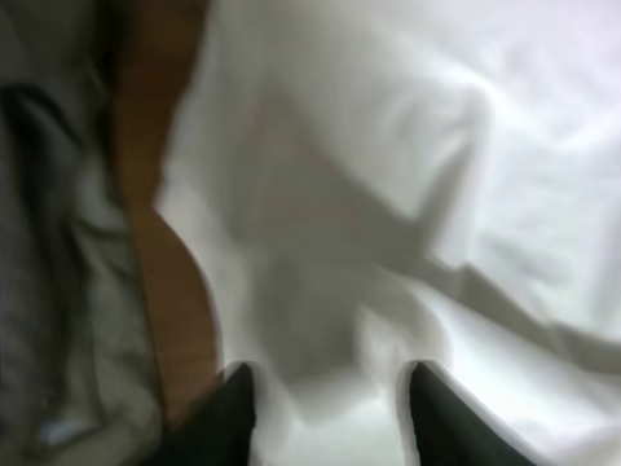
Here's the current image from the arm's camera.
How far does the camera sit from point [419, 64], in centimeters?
Looks like 22.2 cm.
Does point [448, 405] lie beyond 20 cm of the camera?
no
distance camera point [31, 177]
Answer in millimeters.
That's 164 mm.
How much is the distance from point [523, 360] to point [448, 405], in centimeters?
It's about 17.5 cm.
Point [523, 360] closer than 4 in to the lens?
no
